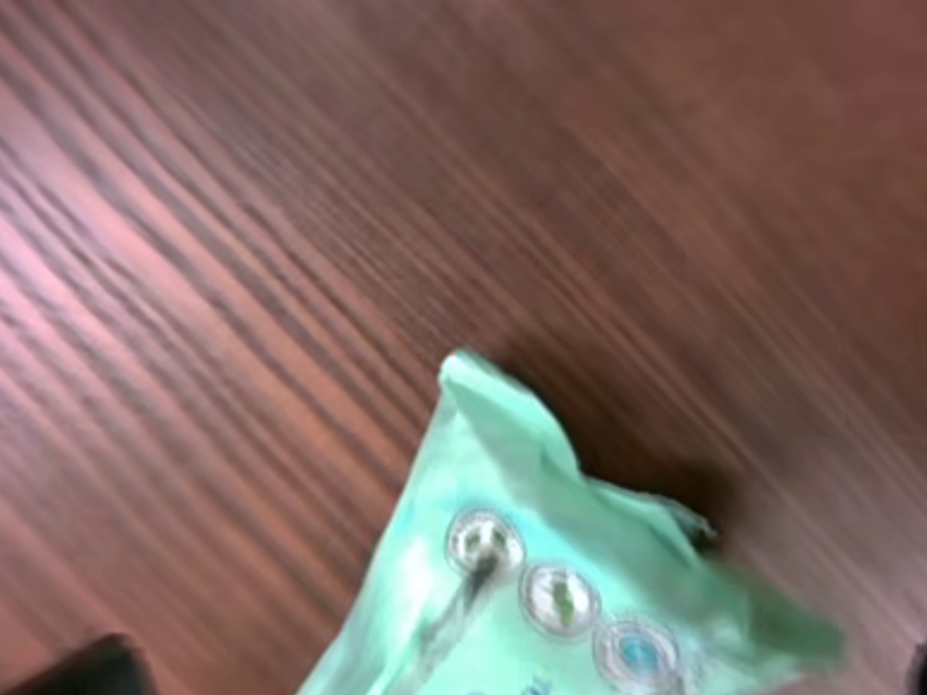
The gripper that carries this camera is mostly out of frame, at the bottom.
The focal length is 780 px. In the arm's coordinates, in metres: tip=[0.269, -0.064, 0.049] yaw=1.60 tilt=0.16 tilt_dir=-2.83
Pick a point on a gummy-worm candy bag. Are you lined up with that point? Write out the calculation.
Gummy-worm candy bag: pixel (541, 662)
Spot straight below the gripper: (541, 540)
Error right in the image ≈ -0.001 m
Error up in the image ≈ -0.024 m
Image right, in the arm's axes = (cos(yaw), sin(yaw)) = (cos(1.60), sin(1.60)) = (-0.029, 1.000)
Image up, in the arm's axes = (-sin(yaw), cos(yaw)) = (-1.000, -0.029)
Move = error right · image right + error up · image up = -0.001 · (-0.029, 1.000) + (-0.024) · (-1.000, -0.029) = (0.024, 0.000) m
Goal = tip + move = (0.269, -0.064) + (0.024, 0.000) = (0.293, -0.064) m
Distance to move = √(0.024² + 0.000²) = 0.024 m
Lined up (within 0.02 m)? 0.024 ≥ 0.02, so no
